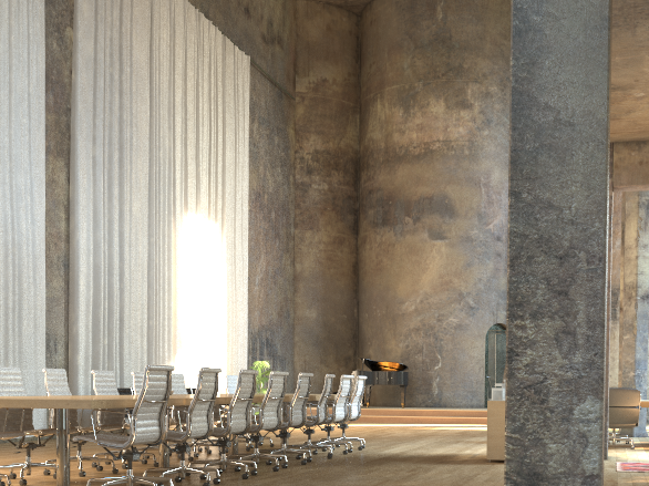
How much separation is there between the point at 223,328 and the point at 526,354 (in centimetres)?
1775

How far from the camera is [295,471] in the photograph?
9.75m

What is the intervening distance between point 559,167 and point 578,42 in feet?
1.86

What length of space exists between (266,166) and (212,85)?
400cm

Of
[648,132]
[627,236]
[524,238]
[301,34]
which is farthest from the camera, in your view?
[301,34]

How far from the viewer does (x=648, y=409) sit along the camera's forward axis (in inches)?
947

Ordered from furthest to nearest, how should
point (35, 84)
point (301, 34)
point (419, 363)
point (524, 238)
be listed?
point (301, 34) → point (419, 363) → point (35, 84) → point (524, 238)

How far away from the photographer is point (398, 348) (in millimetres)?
26290

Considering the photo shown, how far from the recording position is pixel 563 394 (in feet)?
14.5

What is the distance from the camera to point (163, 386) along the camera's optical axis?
747 centimetres

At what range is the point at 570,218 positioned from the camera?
4.55 m

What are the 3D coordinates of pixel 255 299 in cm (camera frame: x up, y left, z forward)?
(-141, 172, 2446)

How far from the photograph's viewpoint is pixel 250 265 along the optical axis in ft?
79.6

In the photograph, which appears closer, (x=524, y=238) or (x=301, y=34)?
(x=524, y=238)

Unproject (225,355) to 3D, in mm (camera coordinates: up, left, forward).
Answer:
(-2516, 2227, 21821)

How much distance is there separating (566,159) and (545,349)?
0.87 meters

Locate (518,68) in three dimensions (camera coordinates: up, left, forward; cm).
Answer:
(80, -90, 472)

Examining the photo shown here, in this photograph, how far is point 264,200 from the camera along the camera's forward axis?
25403 mm

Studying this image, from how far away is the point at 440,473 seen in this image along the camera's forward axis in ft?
31.5

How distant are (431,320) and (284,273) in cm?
418

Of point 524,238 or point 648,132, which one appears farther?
point 648,132

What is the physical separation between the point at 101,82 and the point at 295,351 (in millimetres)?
11751

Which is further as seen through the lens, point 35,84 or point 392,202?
point 392,202
